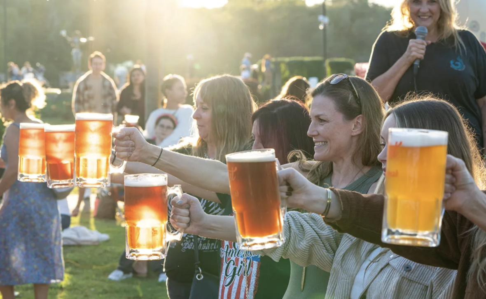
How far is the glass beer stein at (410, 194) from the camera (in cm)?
158.3
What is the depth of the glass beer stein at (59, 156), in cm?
267.6
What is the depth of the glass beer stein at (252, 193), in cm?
178.2
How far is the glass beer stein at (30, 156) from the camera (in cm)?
289.5
